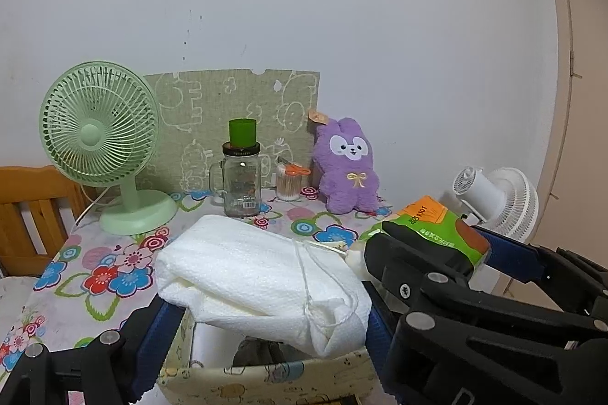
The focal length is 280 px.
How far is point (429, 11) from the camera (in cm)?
52.2
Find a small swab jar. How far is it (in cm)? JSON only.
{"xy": [289, 186], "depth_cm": 61.8}
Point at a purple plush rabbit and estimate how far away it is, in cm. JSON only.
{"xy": [346, 166], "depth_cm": 56.8}
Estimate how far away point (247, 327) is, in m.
0.093
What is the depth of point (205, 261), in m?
0.096
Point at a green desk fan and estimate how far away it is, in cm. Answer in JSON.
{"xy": [99, 135], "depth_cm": 36.5}
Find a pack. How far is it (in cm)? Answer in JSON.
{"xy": [430, 226], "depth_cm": 13.6}
